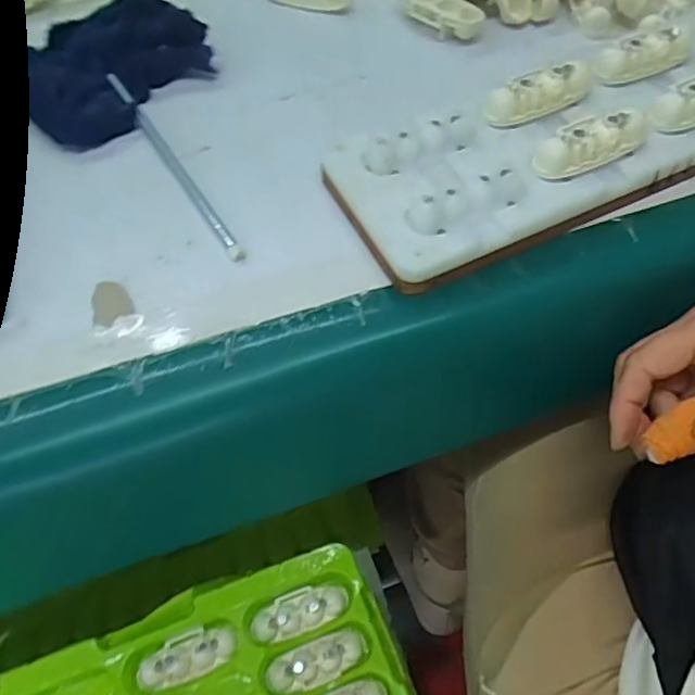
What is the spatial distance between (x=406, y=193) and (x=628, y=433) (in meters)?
0.159

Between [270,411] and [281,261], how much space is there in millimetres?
76

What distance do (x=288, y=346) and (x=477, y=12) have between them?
26.1 cm

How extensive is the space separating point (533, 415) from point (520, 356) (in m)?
0.043

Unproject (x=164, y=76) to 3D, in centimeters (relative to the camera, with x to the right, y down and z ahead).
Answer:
(-11.3, -16.7, 38.9)

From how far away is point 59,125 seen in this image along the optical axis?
36.0 centimetres

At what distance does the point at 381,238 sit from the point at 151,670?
0.301 metres

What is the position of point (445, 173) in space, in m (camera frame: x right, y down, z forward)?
(0.051, -0.090, 0.325)

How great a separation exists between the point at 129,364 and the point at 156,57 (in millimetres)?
210

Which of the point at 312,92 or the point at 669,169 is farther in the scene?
the point at 312,92

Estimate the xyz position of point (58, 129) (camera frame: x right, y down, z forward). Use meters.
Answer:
(-0.166, -0.125, 0.362)

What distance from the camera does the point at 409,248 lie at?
29.4cm

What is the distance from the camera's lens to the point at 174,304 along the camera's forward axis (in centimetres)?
30.4

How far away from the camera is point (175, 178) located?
347 millimetres

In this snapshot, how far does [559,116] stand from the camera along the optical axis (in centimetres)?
34.3

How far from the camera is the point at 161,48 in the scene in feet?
1.268

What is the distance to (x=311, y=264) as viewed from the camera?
321 millimetres

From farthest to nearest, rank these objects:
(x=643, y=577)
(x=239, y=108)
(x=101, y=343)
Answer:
(x=239, y=108)
(x=643, y=577)
(x=101, y=343)

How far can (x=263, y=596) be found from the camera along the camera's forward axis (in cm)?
40.6

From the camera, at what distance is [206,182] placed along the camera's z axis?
346 mm

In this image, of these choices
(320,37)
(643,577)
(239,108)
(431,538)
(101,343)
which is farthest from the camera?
(431,538)

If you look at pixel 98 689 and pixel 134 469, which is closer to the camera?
pixel 134 469

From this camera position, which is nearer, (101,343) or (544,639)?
(101,343)
